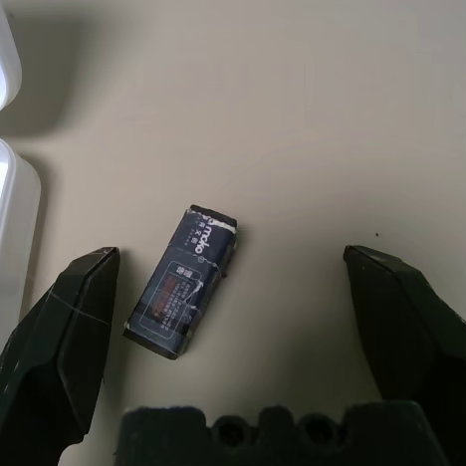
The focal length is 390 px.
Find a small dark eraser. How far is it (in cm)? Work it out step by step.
Location: (184, 282)
Opposite edges: (149, 348), (221, 213)
Size in pixels = sqrt((221 - 149)^2 + (348 - 213)^2) = 153 px
Actual size ≈ 4.2 cm
Depth = focal length * actual size / size in pixels = 390 * 4.2 / 153 = 10.7 cm
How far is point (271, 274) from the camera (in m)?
0.120
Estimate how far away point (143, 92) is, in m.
0.145
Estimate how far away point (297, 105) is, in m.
0.139
